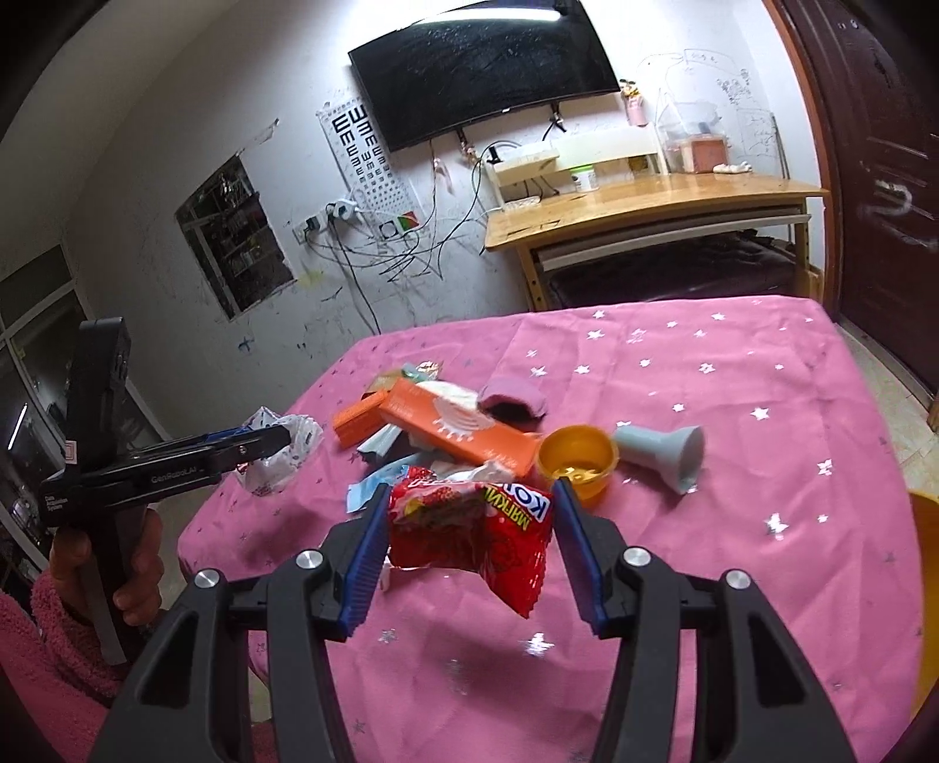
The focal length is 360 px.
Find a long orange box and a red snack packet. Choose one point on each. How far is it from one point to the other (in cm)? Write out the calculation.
Long orange box: at (470, 435), depth ≈ 19.5 cm
Red snack packet: at (487, 528), depth ≈ 10.5 cm
Offset across the image ≈ 2.0 cm
Depth offset = 19.5 - 10.5 = 9.0 cm
Distance = √(offset across the image² + depth offset²) = √(2.0² + 9.0²) = 9.2 cm
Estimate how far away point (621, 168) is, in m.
1.183
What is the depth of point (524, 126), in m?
1.124
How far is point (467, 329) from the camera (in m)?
0.399
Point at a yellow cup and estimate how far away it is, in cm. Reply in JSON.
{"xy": [581, 454], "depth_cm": 19.2}
